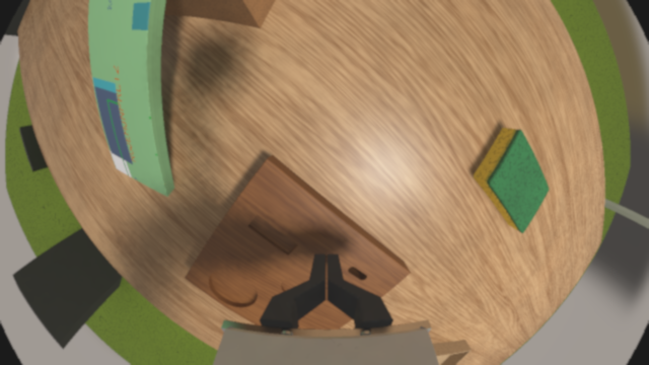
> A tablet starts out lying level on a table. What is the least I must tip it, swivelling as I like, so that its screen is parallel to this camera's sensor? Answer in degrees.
15
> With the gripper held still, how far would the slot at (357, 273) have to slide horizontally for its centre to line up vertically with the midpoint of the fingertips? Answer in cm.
3.8
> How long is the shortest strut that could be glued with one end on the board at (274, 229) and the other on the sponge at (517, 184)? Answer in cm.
9.9
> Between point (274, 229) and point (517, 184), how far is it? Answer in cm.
21.4
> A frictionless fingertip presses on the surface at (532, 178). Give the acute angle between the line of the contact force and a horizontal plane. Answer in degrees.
90
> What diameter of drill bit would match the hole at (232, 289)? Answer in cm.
4.7
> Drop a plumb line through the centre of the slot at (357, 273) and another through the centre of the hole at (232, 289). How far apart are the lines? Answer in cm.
11.0
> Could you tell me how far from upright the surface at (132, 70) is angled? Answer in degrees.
61
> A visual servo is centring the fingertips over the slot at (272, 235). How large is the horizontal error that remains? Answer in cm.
3.9
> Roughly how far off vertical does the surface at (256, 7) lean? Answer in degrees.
0
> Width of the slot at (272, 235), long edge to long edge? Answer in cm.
1.3
